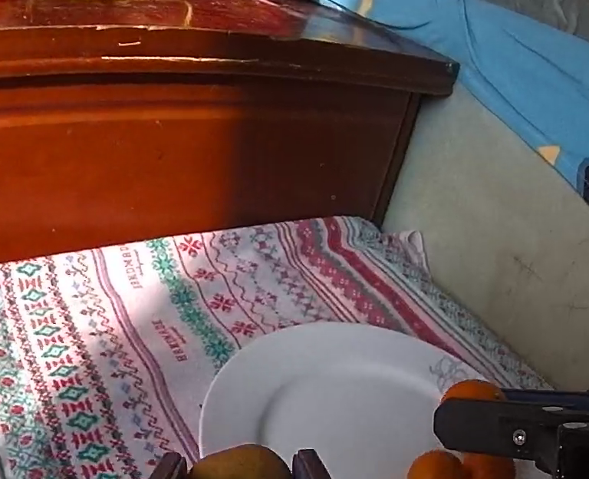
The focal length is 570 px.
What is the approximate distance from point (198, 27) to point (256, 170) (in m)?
0.126

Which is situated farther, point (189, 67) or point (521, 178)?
point (521, 178)

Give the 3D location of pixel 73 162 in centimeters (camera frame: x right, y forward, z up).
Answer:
(-14.1, 34.9, 5.3)

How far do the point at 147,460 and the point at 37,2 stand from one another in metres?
0.314

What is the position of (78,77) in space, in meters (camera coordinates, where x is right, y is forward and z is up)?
(-0.127, 0.320, 0.102)

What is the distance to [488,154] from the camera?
43.6cm

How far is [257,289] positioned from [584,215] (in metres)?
0.238

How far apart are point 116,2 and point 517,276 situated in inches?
14.23

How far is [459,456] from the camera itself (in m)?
0.282

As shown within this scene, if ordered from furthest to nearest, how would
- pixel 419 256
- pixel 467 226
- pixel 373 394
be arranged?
pixel 419 256
pixel 467 226
pixel 373 394

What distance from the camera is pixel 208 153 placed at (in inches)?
15.71

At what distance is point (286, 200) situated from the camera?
459mm

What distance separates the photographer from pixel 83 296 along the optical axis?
1.131ft

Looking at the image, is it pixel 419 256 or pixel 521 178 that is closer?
pixel 521 178

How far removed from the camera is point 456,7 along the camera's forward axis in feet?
1.487

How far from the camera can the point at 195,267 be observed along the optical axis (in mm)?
402

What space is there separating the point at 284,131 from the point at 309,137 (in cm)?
2.3

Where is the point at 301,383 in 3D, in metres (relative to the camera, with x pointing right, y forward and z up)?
(0.005, 0.324, -0.083)

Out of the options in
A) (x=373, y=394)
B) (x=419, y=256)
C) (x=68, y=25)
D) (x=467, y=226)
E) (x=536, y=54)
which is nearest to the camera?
(x=68, y=25)

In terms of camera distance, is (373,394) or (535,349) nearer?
(373,394)

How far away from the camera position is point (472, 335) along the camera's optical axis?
40.2 centimetres

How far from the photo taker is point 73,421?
261 mm

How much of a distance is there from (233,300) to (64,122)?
16.3cm
